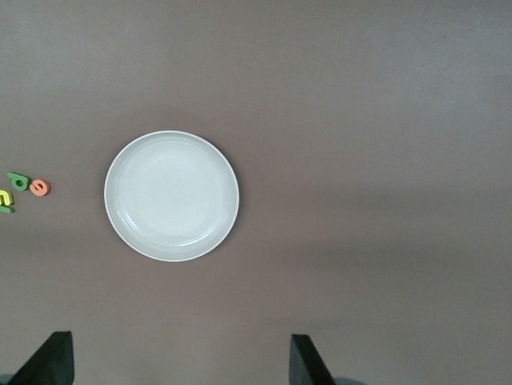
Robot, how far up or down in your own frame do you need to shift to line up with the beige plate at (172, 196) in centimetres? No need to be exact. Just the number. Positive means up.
3
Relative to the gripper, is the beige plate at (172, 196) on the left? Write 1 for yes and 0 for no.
1
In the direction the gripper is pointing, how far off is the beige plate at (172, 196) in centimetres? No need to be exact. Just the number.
41
